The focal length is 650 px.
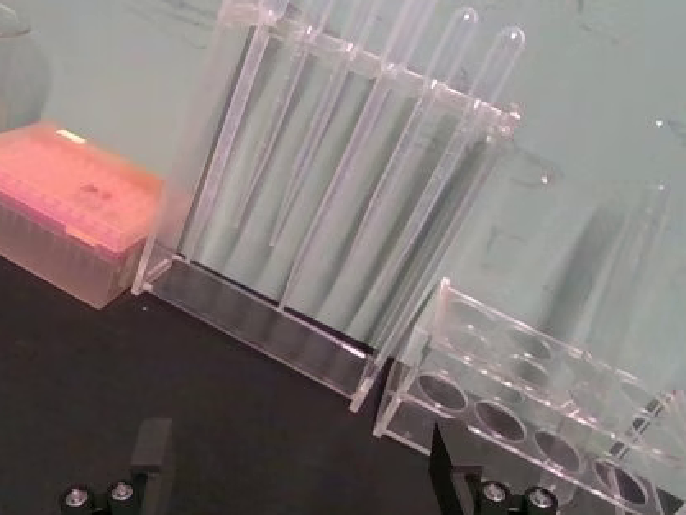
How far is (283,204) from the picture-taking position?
0.407 meters

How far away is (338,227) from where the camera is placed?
408 millimetres

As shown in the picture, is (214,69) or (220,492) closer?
(220,492)

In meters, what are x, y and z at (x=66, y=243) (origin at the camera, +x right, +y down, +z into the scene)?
(-0.154, -0.008, 0.345)

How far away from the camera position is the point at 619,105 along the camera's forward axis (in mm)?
353

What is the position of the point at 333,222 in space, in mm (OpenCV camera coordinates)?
(-6, -22, 408)

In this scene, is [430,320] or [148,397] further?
[430,320]

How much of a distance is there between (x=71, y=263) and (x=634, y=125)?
1.031 ft

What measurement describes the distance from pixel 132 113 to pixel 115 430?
216mm

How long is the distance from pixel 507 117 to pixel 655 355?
7.23 inches

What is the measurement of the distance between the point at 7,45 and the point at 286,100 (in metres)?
0.162

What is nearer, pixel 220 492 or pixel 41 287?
pixel 220 492

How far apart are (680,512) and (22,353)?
353 mm

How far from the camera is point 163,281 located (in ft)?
1.319

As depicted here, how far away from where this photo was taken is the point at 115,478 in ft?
0.888

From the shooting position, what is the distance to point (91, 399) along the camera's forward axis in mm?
302

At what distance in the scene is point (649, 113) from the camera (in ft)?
1.155

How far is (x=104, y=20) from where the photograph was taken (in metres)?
0.392

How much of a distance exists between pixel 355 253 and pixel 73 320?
17.5 cm

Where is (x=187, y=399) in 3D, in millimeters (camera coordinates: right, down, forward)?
(-80, 73, 329)

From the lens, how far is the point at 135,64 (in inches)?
15.73
